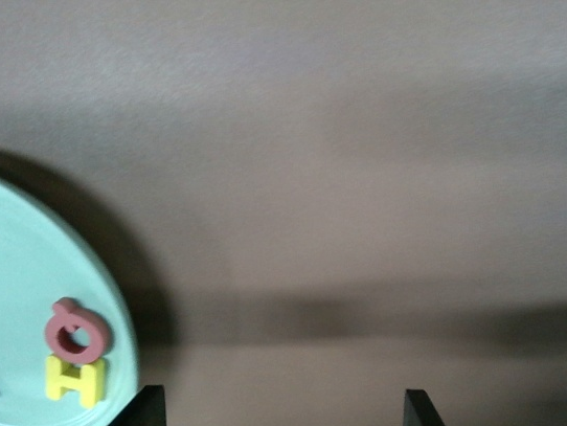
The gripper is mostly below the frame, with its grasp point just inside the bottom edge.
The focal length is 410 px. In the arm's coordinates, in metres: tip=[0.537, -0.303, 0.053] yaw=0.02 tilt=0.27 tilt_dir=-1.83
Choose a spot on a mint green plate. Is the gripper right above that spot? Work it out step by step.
Mint green plate: at (31, 261)
Where the gripper would land: (299, 332)
Error right in the picture: about -0.142 m
Error up in the picture: about 0.042 m
Picture right, in the arm's axes = (cos(yaw), sin(yaw)) = (cos(0.02), sin(0.02)) = (1.000, 0.020)
Picture up, in the arm's axes = (-sin(yaw), cos(yaw)) = (-0.020, 1.000)
Move = error right * picture right + error up * picture up = -0.142 * (1.000, 0.020) + 0.042 * (-0.020, 1.000) = (-0.143, 0.039) m
Goal = tip + move = (0.537, -0.303) + (-0.143, 0.039) = (0.394, -0.264) m
Distance to move = sqrt((-0.143)^2 + 0.039^2) = 0.148 m
Lined up (within 0.02 m)? 0.148 >= 0.02, so no
